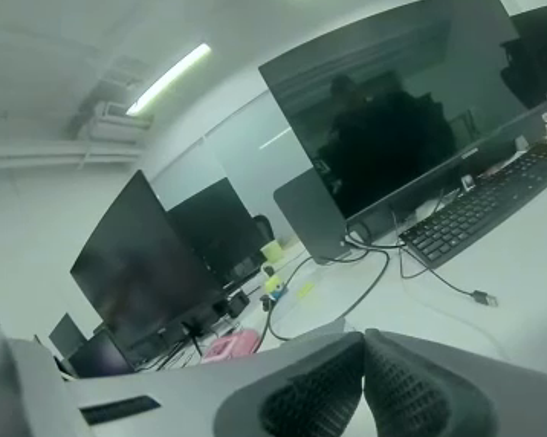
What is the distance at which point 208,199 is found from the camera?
44.04 inches

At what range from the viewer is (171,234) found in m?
0.587

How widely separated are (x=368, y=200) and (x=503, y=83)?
44.2 cm

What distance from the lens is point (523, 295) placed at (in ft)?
0.467

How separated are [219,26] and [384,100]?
3902mm

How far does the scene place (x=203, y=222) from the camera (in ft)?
3.643

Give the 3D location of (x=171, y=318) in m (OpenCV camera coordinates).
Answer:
(-0.315, 0.289, 0.689)

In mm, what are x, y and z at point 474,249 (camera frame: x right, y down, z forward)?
(301, 51, 264)

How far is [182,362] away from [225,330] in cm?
17.1

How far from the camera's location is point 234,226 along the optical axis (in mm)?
1154

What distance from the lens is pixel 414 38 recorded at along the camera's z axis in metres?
0.350

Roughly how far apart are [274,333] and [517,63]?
85.2 centimetres

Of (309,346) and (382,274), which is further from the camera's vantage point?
(382,274)

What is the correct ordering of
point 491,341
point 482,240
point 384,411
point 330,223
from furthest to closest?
point 330,223
point 482,240
point 491,341
point 384,411

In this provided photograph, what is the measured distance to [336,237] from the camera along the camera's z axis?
59.7cm

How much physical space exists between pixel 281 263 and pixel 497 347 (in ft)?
3.155

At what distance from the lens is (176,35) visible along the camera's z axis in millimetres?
2797

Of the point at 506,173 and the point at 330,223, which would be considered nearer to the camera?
the point at 506,173

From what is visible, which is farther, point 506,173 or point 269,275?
point 269,275

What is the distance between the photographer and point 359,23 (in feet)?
1.228

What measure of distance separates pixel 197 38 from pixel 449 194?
3.977 m

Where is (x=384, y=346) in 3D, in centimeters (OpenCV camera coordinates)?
(4.2, 5.3, 8.0)

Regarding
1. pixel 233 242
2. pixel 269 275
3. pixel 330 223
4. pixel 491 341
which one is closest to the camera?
pixel 491 341
